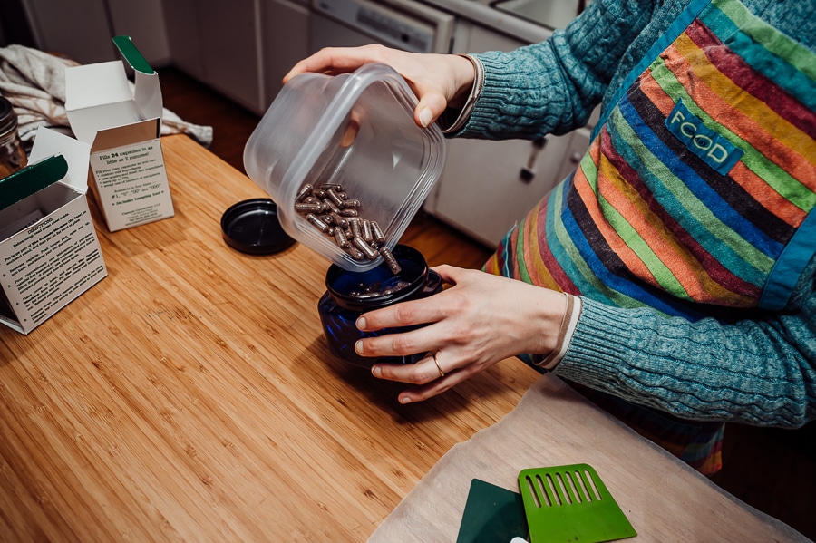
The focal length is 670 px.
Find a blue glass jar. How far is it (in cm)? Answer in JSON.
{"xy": [372, 297], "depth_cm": 45.4}
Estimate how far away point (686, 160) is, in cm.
47.3
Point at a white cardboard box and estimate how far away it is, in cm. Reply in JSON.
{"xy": [121, 136], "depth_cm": 53.6}
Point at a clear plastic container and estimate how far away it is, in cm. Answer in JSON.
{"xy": [345, 153], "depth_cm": 53.0}
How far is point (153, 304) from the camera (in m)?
0.539
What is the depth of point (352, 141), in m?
0.528
